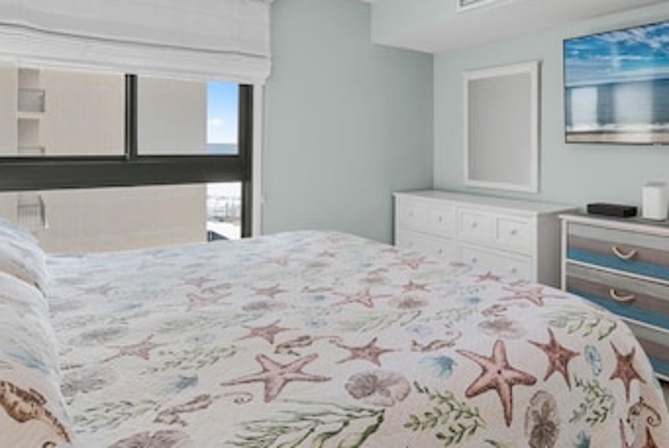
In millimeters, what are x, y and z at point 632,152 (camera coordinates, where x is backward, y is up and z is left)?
(-3052, 445, -1861)

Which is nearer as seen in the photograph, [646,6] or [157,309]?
[157,309]

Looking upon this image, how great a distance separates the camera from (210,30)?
339 cm

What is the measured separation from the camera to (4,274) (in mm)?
1524

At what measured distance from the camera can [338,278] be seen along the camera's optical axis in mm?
2096

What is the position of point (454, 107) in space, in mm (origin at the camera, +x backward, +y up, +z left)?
(-4355, 1013, -1040)

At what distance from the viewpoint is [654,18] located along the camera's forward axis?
2.80 meters

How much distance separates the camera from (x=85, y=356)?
1.44 metres

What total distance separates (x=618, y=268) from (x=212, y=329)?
2.24 m

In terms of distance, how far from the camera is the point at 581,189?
3.41 metres

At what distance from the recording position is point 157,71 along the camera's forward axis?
3.31m

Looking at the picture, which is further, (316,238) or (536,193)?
(536,193)

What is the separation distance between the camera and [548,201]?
366cm

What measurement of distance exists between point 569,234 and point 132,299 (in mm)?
2357

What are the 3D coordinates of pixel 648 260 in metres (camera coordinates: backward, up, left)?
(-2.63, -0.19, -1.64)

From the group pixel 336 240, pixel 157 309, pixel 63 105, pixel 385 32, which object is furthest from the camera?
pixel 385 32

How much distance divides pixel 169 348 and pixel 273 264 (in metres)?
0.90

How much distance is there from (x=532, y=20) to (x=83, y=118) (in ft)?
9.56

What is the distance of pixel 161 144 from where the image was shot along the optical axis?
3615 millimetres

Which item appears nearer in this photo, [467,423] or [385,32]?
[467,423]

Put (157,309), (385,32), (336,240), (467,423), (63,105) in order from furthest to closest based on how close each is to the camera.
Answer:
(385,32) > (63,105) > (336,240) > (157,309) > (467,423)

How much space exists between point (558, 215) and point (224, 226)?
2302 mm

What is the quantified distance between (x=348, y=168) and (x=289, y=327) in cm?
273
